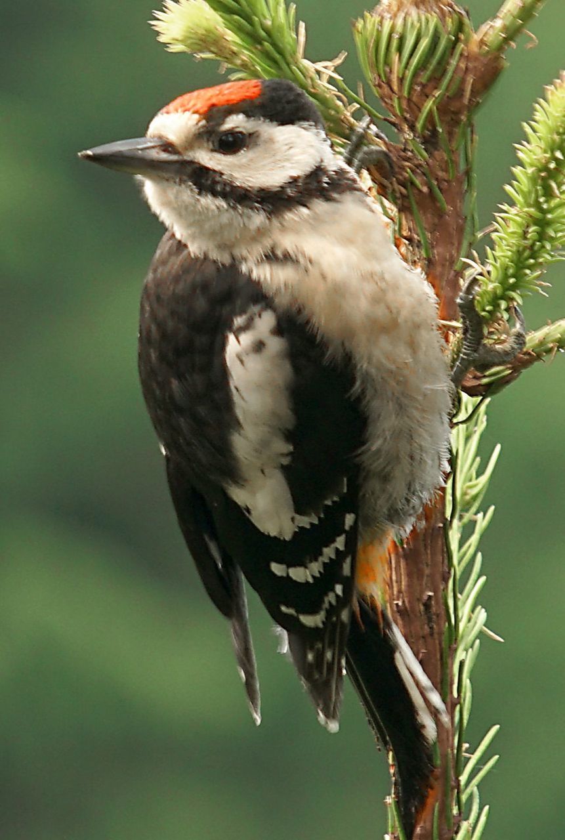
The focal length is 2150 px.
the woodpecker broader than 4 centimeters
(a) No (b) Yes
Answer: b
